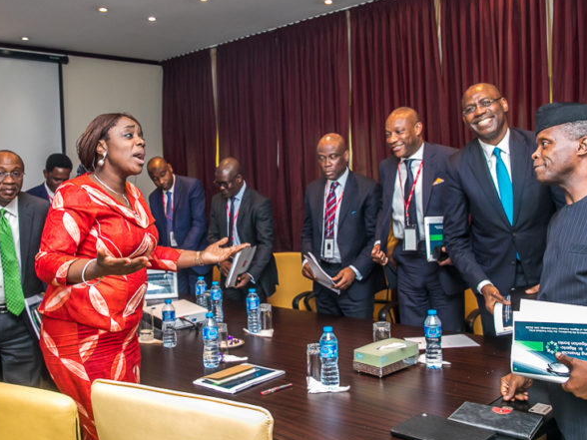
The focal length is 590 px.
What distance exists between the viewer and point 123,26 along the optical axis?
643cm

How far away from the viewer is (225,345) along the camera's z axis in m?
2.98

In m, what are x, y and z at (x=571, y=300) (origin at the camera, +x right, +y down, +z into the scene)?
(0.83, 0.24, 1.75)

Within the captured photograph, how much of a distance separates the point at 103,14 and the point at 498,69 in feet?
12.6

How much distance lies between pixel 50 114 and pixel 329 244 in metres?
4.63

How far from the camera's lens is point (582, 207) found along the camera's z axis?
1785 millimetres

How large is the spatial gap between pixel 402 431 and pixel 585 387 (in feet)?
1.76

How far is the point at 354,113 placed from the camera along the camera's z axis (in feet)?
20.2

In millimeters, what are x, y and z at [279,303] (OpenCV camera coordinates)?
(-128, 745, 5276)

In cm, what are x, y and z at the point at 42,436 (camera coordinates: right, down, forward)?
(-70, 61, 168)

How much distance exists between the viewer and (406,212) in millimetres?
4005

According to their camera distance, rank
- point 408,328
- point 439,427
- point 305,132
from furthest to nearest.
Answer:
point 305,132, point 408,328, point 439,427

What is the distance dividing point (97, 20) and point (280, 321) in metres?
4.23

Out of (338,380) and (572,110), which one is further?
(338,380)

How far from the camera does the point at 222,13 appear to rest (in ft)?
19.9

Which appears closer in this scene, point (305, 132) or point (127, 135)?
point (127, 135)

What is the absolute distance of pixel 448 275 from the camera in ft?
12.4

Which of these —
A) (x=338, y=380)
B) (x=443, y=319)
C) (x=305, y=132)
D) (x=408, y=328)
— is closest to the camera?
(x=338, y=380)

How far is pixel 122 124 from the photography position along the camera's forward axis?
238 centimetres

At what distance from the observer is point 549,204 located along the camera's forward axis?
3.11 metres

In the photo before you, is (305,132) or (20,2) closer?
(20,2)

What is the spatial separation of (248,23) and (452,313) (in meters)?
4.13

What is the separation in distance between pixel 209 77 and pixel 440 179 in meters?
4.64
